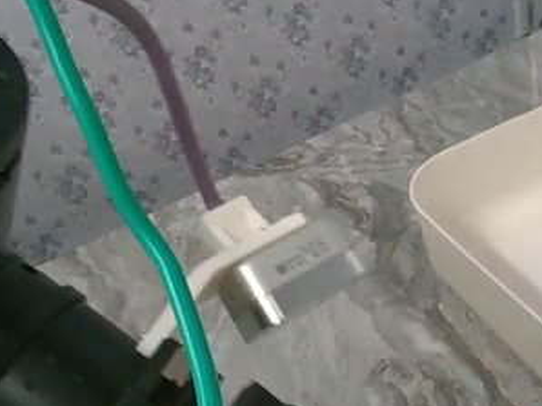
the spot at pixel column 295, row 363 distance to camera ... 52.7 cm
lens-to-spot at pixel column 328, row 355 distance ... 52.6 cm
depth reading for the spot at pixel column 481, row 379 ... 48.2 cm
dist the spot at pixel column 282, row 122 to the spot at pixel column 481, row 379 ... 41.6 cm
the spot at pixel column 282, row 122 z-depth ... 82.0 cm
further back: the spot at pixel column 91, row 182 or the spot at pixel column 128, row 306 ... the spot at pixel column 91, row 182
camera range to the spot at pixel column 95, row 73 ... 69.8 cm
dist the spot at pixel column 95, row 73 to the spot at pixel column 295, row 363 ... 35.7 cm
